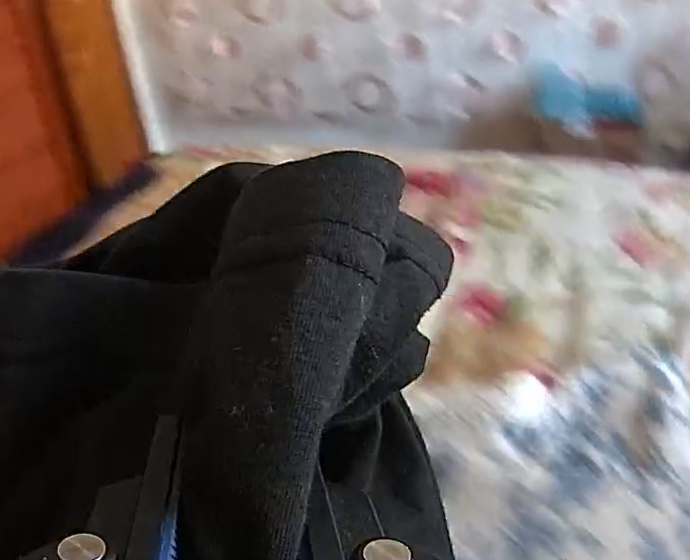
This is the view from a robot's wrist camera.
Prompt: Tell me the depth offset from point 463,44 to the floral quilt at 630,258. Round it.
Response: -0.9 m.

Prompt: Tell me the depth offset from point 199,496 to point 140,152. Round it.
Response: 2.2 m.

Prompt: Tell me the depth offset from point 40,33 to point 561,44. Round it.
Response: 0.6 m.

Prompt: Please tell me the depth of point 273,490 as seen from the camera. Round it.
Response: 0.1 m.

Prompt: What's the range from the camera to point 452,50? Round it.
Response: 1.8 m.

